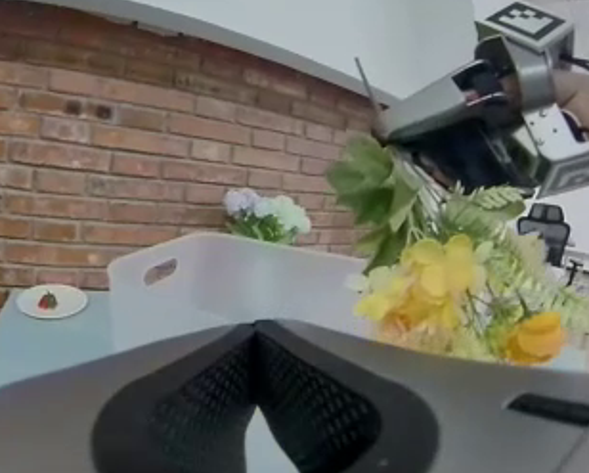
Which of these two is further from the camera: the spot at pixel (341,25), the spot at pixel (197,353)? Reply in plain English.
The spot at pixel (341,25) lies farther out.
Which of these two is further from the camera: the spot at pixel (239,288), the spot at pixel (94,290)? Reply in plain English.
The spot at pixel (94,290) lies farther out.
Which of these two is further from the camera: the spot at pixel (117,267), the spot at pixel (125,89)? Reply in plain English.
The spot at pixel (125,89) lies farther out.
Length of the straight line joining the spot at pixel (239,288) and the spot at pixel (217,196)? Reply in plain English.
About 35.3 centimeters apart.
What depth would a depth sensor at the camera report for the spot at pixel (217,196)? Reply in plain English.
74.6 centimeters from the camera.
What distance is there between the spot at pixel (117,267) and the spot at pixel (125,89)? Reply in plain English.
My estimate is 50.5 centimeters.
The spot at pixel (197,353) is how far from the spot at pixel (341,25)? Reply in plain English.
Just about 90.8 centimeters.
